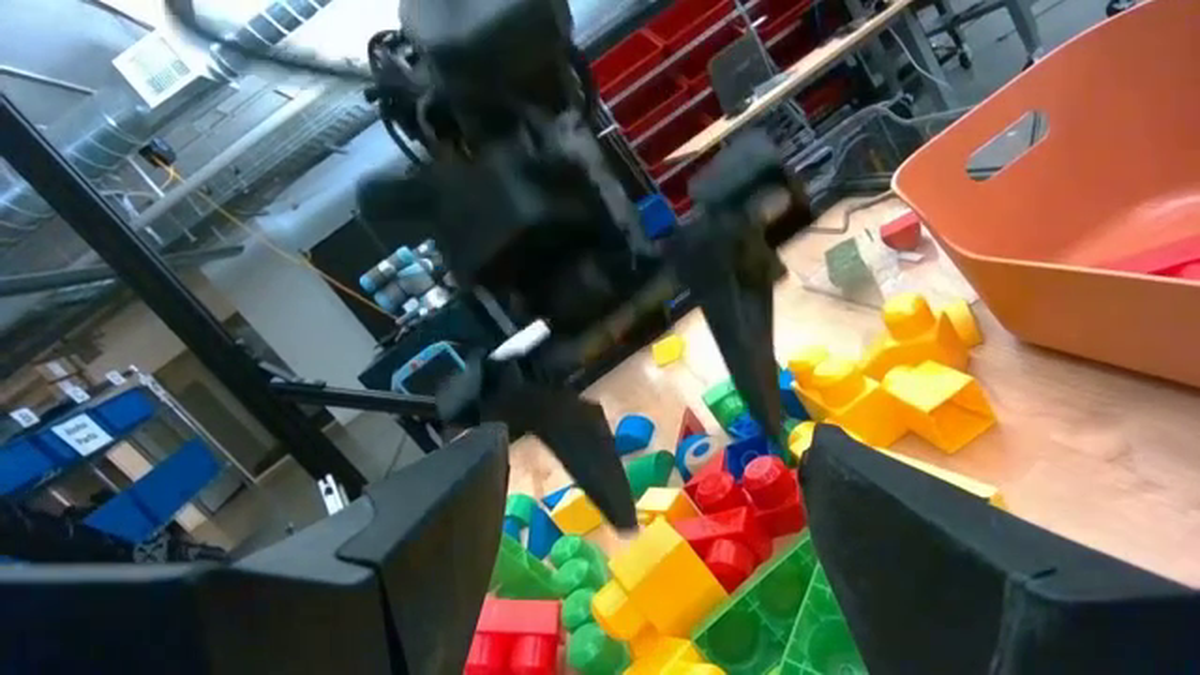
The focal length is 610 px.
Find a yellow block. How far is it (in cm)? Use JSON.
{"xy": [664, 578], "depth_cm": 29.1}
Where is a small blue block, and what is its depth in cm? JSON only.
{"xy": [634, 428], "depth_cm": 55.3}
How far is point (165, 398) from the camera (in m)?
3.909
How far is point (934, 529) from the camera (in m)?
0.069
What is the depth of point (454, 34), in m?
0.225
